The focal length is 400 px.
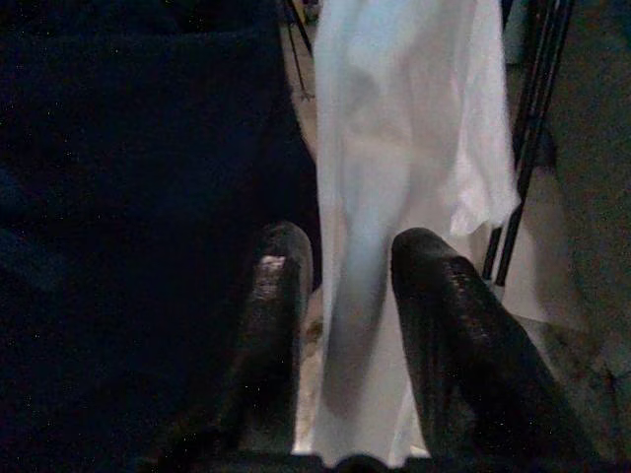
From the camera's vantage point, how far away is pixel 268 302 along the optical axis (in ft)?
0.213

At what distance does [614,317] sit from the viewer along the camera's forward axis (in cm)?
54.7

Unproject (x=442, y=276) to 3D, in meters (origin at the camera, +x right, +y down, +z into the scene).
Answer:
(0.023, 0.008, 0.072)

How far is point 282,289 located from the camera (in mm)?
68

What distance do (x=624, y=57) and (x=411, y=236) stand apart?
635 mm

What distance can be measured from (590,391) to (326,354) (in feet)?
2.540

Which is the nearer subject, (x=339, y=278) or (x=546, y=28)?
(x=339, y=278)

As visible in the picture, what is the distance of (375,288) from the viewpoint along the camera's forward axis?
0.326ft

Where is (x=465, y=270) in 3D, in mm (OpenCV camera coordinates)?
(27, 7, 72)

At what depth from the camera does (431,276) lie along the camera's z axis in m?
0.074

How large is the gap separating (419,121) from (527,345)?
76 mm

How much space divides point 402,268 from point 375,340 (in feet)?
0.081

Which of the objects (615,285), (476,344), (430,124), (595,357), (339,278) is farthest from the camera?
(595,357)

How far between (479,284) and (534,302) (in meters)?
0.825

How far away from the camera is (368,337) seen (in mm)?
100

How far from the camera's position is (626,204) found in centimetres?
50.1

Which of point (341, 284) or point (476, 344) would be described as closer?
point (476, 344)

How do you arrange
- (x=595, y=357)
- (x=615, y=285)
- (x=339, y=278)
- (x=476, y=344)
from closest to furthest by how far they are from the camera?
(x=476, y=344), (x=339, y=278), (x=615, y=285), (x=595, y=357)

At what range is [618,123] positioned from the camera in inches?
20.70

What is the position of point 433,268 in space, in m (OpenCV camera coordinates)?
(0.022, 0.007, 0.075)

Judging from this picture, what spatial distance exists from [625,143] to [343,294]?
1.903ft

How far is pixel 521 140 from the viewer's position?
2.050 feet
